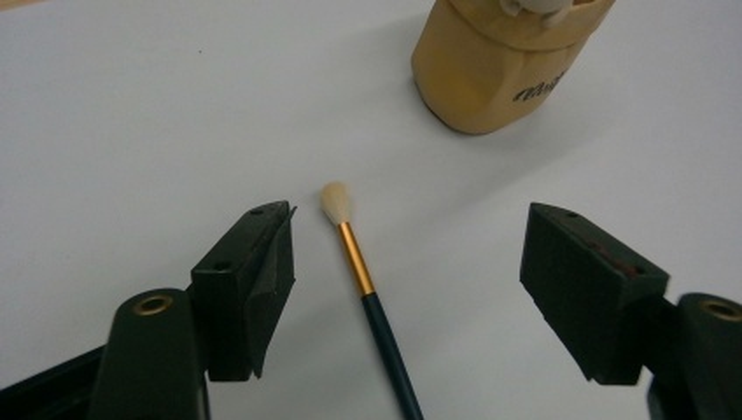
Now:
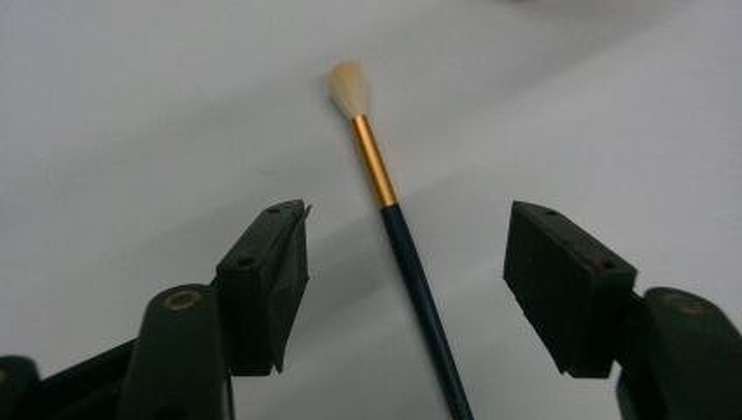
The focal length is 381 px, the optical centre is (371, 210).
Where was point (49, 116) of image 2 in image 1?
[93, 224]
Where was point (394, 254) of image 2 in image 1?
[373, 337]
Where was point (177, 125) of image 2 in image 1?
[196, 230]
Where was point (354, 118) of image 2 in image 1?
[339, 224]
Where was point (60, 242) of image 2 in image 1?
[83, 329]
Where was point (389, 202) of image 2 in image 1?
[368, 290]
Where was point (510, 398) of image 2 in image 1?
out of view
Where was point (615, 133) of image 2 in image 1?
hidden
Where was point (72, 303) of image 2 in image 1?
hidden
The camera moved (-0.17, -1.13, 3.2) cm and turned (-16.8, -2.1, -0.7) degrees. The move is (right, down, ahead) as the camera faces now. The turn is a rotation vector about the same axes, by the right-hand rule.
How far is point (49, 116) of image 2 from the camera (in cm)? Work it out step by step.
Same point in image 1: (93, 224)
Lens distortion: small
With the camera's turn undone = (93, 224) rotated by (16.8, 2.1, 0.7) degrees = (106, 108)
Shift in x = 106 − 49 = 57 px
Pixels from centre = 106 − 371 = -265 px
Depth = (focal length × move right − pixels from centre × move ahead) ÷ shift = (381 × (-0.17) − (-265) × 3.2) ÷ 57 = (-64.77 − (-848)) ÷ 57 = 783.23 ÷ 57 = 13.7 cm
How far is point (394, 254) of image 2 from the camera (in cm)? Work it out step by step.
Same point in image 1: (373, 337)
Lens distortion: small
With the camera's turn undone = (373, 337) rotated by (16.8, 2.1, 0.7) degrees = (386, 221)
Shift in y = 221 − 254 = -33 px
Pixels from centre = 221 − 210 = 11 px
Depth = (focal length × move down − pixels from centre × move ahead) ÷ shift = (381 × (-1.13) − 11 × 3.2) ÷ (-33) = (-430.53 − 35.2) ÷ (-33) = -465.73 ÷ (-33) = 14.1 cm
